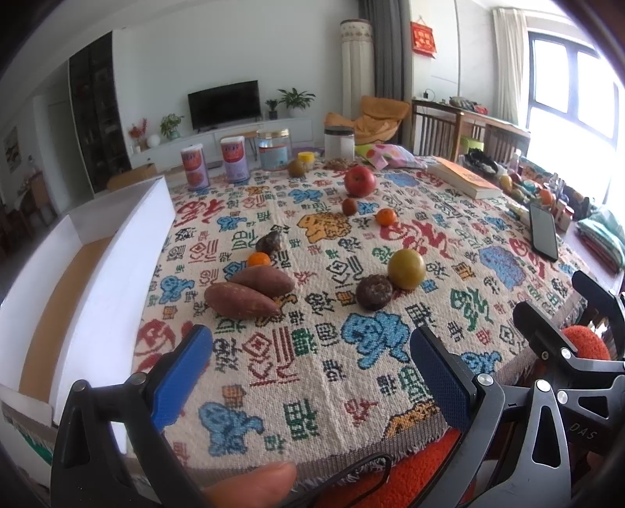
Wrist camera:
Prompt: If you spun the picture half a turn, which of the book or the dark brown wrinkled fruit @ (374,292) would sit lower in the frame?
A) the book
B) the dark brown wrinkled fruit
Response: A) the book

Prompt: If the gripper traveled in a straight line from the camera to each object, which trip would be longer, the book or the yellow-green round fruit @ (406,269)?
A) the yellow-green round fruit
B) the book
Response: B) the book

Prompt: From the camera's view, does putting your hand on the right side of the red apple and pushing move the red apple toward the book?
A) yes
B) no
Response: B) no

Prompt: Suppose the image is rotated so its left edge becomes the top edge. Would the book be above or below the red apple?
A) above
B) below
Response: B) below

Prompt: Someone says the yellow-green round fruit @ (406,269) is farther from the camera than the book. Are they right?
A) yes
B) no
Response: B) no

